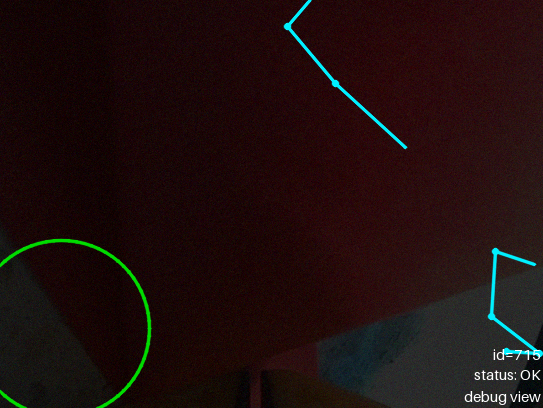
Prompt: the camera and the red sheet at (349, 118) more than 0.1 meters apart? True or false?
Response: False.

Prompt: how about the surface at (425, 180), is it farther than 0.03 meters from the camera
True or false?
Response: True.

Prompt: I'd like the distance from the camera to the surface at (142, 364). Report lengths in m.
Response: Approximately 0.074 meters.

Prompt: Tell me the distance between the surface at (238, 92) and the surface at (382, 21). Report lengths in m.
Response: Approximately 0.022 meters.

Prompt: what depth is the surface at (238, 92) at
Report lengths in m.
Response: Approximately 0.067 meters.

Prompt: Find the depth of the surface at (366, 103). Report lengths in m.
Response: Approximately 0.074 meters.

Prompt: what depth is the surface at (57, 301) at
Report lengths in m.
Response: Approximately 0.060 meters.

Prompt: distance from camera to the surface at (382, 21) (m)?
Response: Approximately 0.070 meters.

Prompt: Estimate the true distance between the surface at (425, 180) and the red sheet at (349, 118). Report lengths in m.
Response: Approximately 0.019 meters.

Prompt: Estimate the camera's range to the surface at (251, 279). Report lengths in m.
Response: Approximately 0.080 meters.

